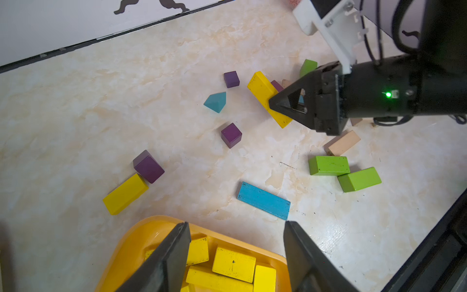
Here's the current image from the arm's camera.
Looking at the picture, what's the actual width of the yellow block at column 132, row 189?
3.2 cm or so.
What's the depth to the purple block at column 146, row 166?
Depth: 27.9 cm.
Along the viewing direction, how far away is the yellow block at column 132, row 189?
The yellow block at column 132, row 189 sits about 27.0 cm away.
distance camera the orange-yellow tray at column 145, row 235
Roughly 23.6 cm.
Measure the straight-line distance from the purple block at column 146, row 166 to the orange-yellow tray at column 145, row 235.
approx 9.9 cm
